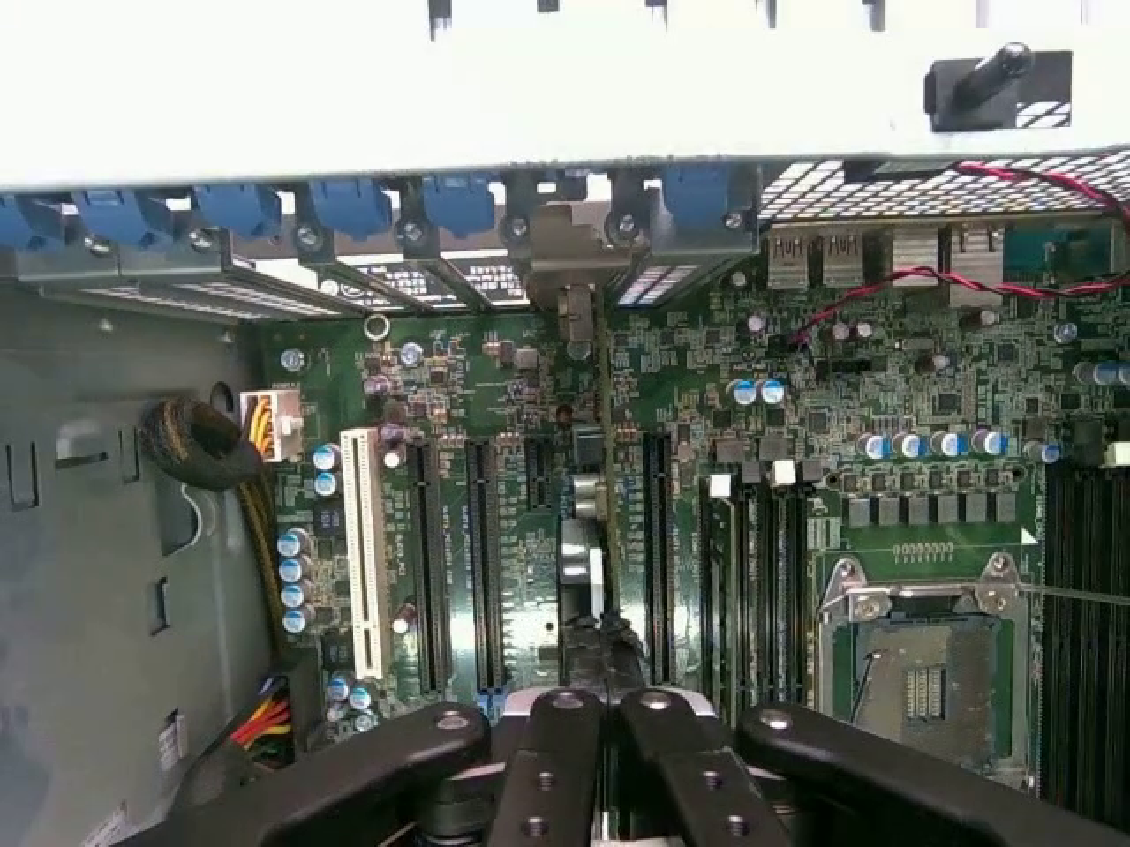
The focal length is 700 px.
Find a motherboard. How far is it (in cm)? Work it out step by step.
Location: (774, 494)
Edges: (275, 466), (1048, 522)
Size in pixels = sqrt((1048 - 275)^2 + (522 - 466)^2) = 775 px
Real size ≈ 27.6 cm
Depth = focal length * real size / size in pixels = 700 * 27.6 / 775 = 24.9 cm
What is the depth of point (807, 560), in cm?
24.8
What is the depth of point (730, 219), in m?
0.132
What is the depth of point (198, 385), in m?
0.213
